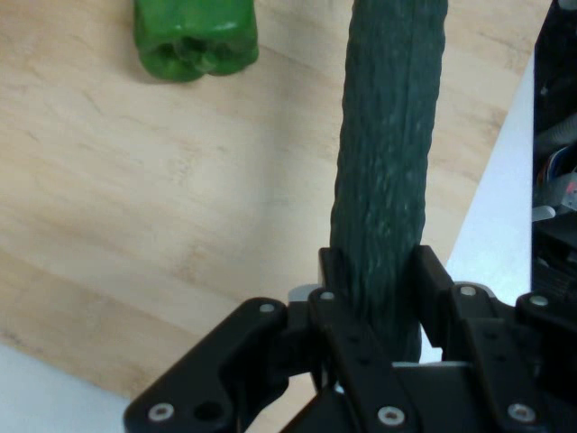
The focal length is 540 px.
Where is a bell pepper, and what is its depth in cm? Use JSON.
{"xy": [194, 38], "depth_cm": 26.8}
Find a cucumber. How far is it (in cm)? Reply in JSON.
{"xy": [387, 163], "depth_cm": 18.9}
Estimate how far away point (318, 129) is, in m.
0.32
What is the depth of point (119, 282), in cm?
30.4
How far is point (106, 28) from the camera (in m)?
0.32
